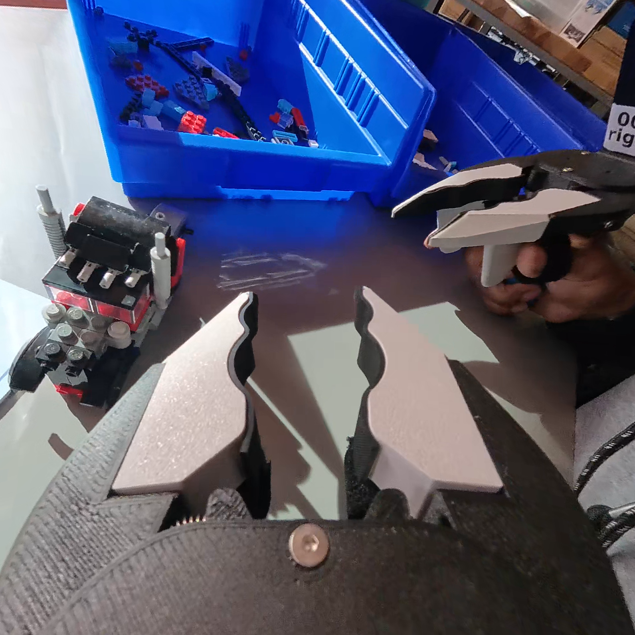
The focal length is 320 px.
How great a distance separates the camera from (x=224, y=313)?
115 millimetres

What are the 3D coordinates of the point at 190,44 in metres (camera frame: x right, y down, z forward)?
(-0.135, -0.287, 0.346)

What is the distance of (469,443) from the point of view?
70 millimetres

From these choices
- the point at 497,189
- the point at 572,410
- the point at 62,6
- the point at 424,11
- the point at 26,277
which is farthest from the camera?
the point at 424,11

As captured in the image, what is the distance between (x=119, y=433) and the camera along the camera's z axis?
7.1 centimetres

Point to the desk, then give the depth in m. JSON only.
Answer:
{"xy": [298, 243], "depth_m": 0.251}

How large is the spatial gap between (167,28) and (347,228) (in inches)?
11.97

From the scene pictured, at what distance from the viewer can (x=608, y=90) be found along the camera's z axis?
3.704 ft

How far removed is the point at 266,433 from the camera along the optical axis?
16.2 centimetres

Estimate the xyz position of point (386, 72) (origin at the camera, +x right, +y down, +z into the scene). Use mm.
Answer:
(54, -191, 260)

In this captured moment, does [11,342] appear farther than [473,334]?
No

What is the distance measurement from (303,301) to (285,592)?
184 mm

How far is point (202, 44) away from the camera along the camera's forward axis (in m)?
0.353

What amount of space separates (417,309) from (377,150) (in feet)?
0.445

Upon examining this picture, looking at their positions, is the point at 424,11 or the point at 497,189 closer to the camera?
the point at 497,189

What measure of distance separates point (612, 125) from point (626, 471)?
0.228 m

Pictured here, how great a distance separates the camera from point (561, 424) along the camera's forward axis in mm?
255

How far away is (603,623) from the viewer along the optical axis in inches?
1.79
